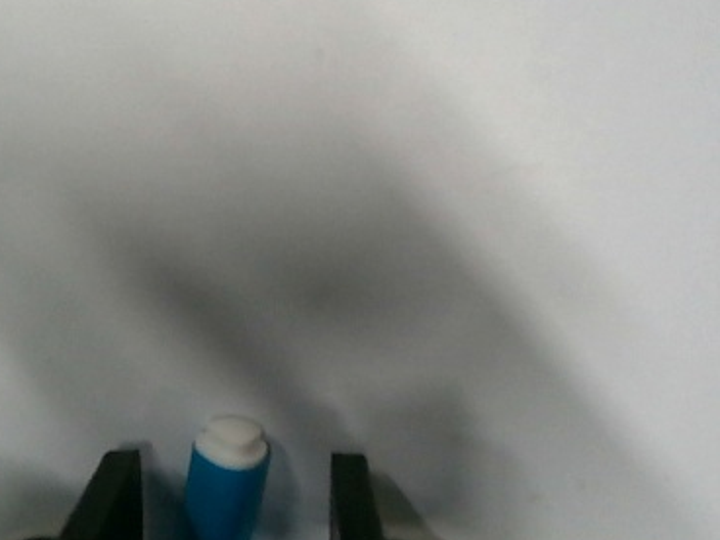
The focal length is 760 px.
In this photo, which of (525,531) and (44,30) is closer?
(44,30)

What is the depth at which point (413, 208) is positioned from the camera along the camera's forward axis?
15.8 centimetres

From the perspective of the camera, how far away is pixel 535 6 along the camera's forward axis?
0.15 m

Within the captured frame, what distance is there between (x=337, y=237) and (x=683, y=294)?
7.3 cm

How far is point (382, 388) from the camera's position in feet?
0.54

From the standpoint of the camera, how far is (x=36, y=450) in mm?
163

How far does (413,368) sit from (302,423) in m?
0.03

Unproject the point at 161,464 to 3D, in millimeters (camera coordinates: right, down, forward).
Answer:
(-44, 43, 165)

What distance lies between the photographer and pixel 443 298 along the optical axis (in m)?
0.16

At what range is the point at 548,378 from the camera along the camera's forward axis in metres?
0.17

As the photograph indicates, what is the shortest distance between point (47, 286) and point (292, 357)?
55 mm

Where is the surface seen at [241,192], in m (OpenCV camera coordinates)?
(-0.025, -0.016, 0.156)

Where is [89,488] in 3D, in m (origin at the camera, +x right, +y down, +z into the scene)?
(-0.051, 0.041, 0.139)

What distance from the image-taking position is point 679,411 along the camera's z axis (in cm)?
16.9

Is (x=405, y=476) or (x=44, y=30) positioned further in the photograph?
(x=405, y=476)

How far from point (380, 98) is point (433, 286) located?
4.1 centimetres

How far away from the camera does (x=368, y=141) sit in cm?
15.5

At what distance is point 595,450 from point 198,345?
0.289ft

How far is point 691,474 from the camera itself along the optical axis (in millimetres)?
172

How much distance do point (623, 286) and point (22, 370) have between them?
0.13m
